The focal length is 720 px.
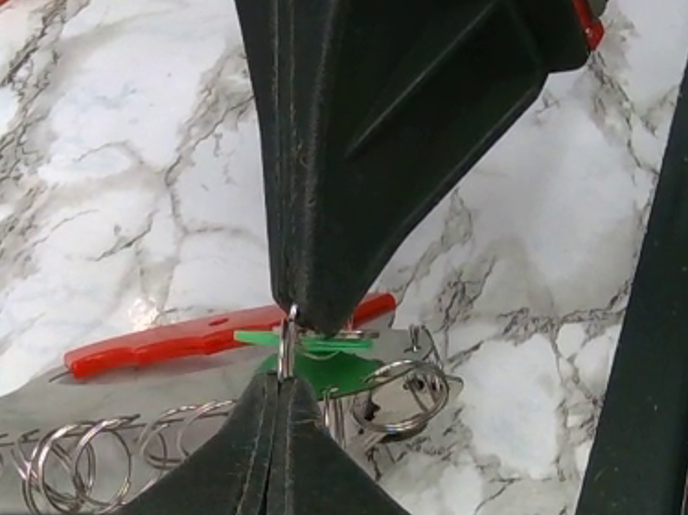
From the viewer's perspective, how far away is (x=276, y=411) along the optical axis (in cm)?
12.1

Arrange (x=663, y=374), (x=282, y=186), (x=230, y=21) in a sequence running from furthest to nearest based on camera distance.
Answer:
1. (x=230, y=21)
2. (x=663, y=374)
3. (x=282, y=186)

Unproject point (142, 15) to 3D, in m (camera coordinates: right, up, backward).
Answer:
(-0.110, 0.131, -0.394)

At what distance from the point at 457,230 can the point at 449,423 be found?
92 millimetres

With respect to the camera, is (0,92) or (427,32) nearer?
(427,32)

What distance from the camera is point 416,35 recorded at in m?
0.16

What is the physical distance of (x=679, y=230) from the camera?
32.3cm

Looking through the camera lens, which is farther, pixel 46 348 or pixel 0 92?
pixel 0 92

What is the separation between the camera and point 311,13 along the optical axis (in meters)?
0.14

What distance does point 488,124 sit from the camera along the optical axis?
0.17 metres

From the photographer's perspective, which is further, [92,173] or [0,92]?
[0,92]

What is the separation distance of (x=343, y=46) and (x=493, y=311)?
0.536 feet

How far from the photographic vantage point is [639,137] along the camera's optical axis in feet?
1.18

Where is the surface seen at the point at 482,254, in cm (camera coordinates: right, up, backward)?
(5.7, 0.1, -30.1)

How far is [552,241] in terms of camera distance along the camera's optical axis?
0.31 m

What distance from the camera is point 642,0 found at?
0.44 metres

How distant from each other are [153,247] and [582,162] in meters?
0.20

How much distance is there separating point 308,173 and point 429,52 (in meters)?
0.04

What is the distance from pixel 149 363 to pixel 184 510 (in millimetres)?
167

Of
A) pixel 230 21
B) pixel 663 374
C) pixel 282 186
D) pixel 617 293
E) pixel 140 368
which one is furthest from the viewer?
pixel 230 21

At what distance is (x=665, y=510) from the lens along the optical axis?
238mm

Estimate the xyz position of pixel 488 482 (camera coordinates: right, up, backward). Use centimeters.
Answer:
(4.8, -7.4, -23.5)

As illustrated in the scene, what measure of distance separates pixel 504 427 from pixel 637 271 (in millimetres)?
102
